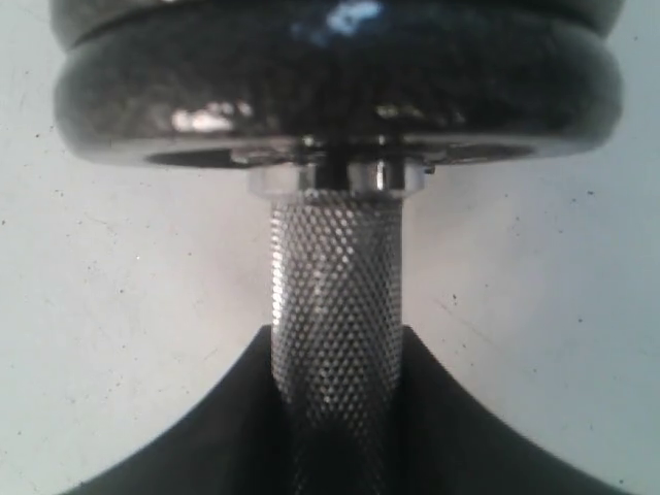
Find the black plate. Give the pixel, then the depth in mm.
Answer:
[335,87], 59 mm

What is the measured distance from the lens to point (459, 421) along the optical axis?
0.073 meters

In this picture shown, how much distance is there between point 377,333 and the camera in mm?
86

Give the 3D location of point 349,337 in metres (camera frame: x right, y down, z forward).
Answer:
(0.003, 0.019, 0.084)

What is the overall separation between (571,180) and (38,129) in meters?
0.164

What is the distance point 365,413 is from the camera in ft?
0.279

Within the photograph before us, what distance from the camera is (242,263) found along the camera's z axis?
0.506 feet

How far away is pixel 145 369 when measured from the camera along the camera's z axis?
15.9cm

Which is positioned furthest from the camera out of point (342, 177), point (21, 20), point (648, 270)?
point (21, 20)

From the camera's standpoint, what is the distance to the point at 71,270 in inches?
6.46

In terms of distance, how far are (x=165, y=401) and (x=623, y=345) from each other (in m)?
0.132

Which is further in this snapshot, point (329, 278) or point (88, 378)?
point (88, 378)

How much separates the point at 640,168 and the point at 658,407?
6.3cm

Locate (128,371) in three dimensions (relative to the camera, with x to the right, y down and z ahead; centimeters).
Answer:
(-6.2, 4.6, 16.0)

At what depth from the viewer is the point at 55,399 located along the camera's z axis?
164 millimetres

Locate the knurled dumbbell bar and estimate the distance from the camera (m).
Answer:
(335, 290), 0.083 m

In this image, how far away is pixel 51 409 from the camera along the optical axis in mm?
164

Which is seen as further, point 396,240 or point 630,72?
point 630,72

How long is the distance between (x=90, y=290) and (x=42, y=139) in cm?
5.2
